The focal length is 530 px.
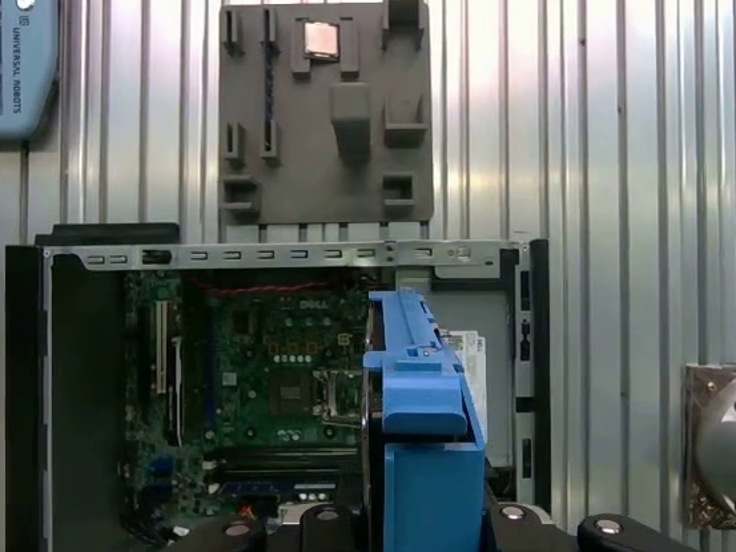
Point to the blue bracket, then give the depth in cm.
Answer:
(421, 444), 11.0 cm

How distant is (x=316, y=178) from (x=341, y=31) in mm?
145

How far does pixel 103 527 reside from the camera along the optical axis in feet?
1.46

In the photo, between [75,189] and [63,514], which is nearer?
[63,514]

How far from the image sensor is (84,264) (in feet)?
1.14

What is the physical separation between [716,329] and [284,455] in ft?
1.45

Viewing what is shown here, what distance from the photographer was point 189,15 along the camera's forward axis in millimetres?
530

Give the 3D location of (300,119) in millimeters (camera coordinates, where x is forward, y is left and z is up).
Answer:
(516, 66, 153)

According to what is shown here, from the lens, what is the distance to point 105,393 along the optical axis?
45.3cm

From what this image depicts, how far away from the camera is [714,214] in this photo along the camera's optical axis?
1.706 feet

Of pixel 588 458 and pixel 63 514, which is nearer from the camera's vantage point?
pixel 63 514

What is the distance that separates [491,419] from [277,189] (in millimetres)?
296

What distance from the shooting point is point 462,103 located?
0.53 m

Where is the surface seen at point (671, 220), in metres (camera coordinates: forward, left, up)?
(0.520, -0.304, 0.056)

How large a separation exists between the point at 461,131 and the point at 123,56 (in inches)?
13.65

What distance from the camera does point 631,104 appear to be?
52.4 cm

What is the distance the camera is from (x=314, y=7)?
0.52m
